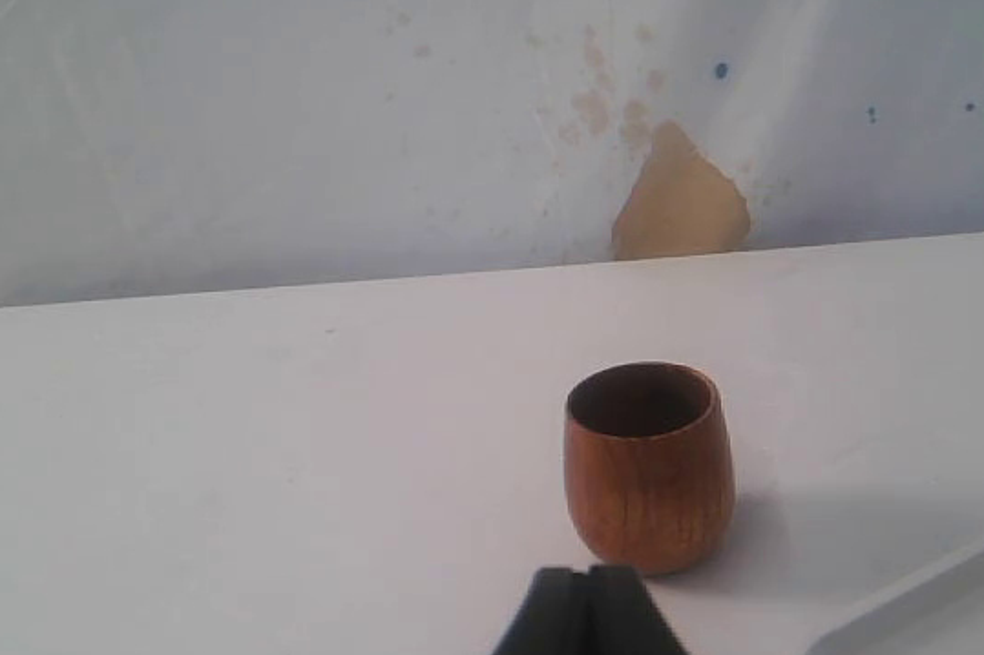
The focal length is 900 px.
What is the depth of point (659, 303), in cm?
64.6
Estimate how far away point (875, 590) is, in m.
0.373
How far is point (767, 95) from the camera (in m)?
0.659
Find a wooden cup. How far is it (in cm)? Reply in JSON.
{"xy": [647, 462], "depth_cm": 35.9}
